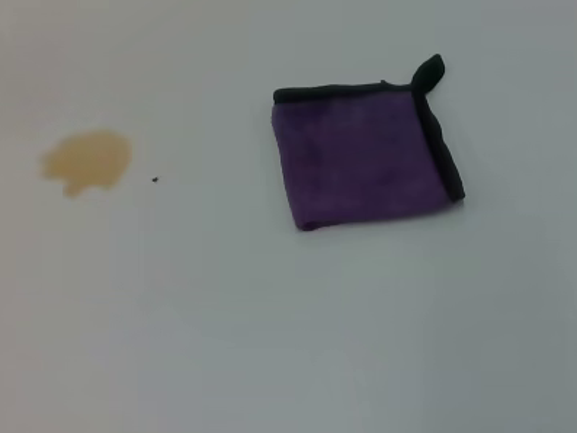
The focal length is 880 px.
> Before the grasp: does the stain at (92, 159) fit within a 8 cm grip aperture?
yes
